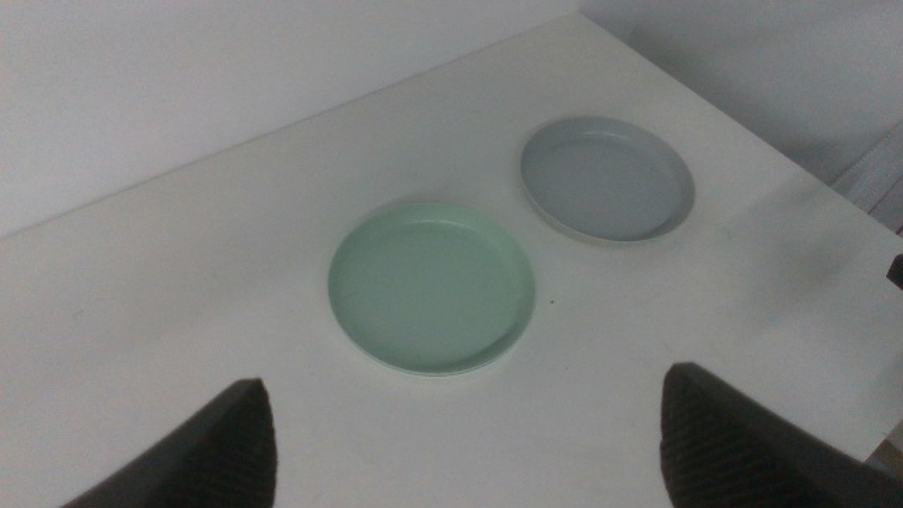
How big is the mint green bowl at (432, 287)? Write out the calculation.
Physical span ≈ 19.1 cm
Opposite edges: (328, 288), (534, 288)
Apparent span = 534 - 328 = 206 px
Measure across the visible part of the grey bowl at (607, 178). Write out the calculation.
Physical span ≈ 19.0 cm
Opposite edges: (520, 161), (695, 196)
Apparent span = sqrt((695 - 520)^2 + (196 - 161)^2) = 178 px
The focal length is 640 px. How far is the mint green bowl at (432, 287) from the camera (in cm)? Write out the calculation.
Distance = focal length * physical span / apparent span = 640 * 19.1 / 206 = 59.3 cm
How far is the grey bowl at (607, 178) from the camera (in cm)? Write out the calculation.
Distance = focal length * physical span / apparent span = 640 * 19.0 / 178 = 68.3 cm
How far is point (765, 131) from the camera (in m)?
0.903
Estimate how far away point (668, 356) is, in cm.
56.6
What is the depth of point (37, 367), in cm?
52.0
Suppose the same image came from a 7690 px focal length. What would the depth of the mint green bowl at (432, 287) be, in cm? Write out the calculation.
Distance = focal length * physical span / apparent span = 7690 * 19.1 / 206 = 713.0 cm
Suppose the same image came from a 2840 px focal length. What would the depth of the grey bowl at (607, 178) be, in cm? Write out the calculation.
Distance = focal length * physical span / apparent span = 2840 * 19.0 / 178 = 303.1 cm
